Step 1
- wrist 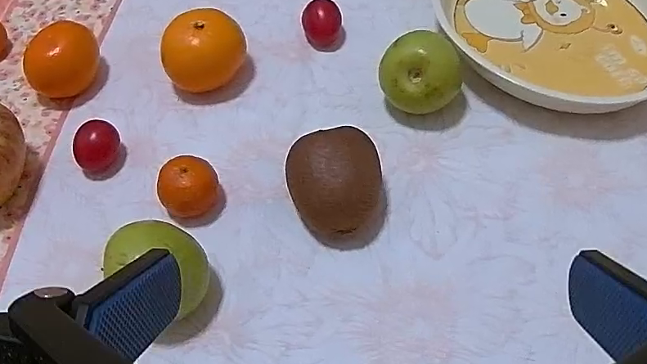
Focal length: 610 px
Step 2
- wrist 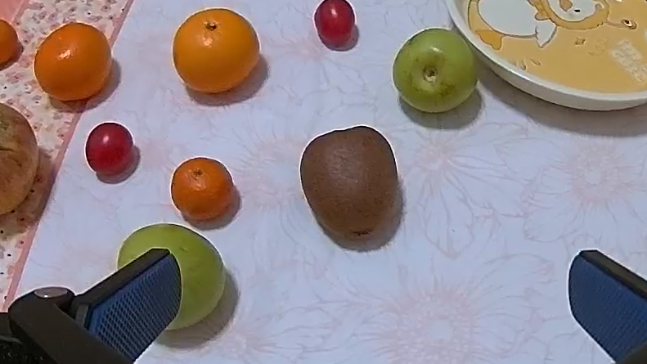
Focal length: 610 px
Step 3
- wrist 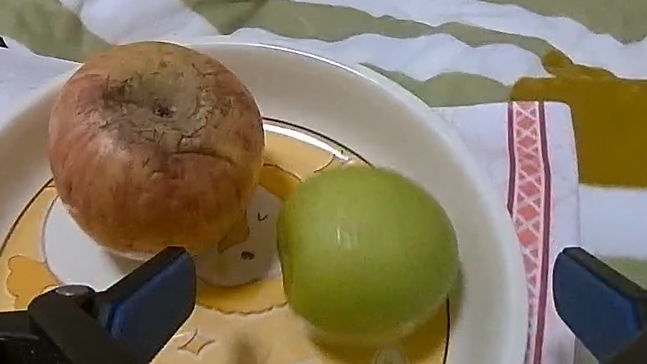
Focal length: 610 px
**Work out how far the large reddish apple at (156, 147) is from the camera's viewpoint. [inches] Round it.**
Roughly 6 in.

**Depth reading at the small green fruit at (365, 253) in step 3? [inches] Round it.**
Approximately 6 in.

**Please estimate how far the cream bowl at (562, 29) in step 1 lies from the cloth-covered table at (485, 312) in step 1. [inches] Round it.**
~9 in

